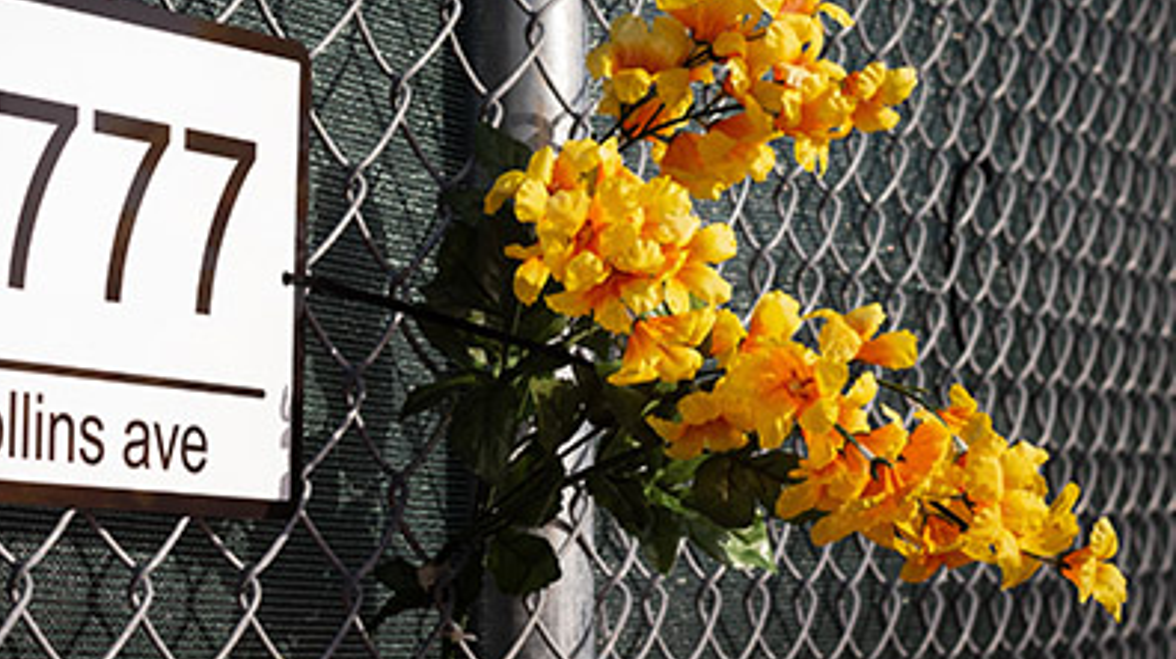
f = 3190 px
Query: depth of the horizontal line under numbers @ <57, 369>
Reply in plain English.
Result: The distance between the lens and the horizontal line under numbers @ <57, 369> is 1.51 m.
